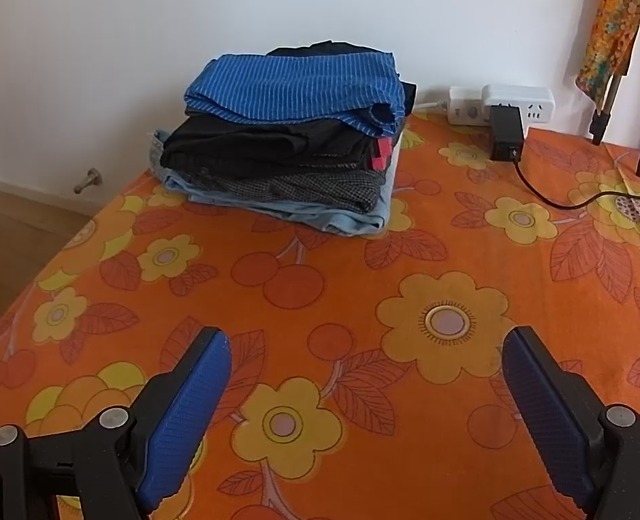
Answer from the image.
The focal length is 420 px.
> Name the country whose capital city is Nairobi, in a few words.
Kenya, in East Africa
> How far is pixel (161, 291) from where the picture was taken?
351 mm.
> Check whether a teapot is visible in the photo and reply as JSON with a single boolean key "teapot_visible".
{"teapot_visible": false}
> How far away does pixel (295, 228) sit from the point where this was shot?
397 mm.
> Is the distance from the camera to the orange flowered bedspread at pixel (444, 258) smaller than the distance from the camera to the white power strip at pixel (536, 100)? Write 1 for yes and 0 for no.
1
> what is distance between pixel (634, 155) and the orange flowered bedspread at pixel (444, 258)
397 mm.
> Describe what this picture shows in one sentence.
A gripper with blue pads is held over an orange floral cloth, with a stack of folded clothes and a white power strip with a black adapter near a white wall.
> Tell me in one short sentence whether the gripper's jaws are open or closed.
The gripper's jaws are open.
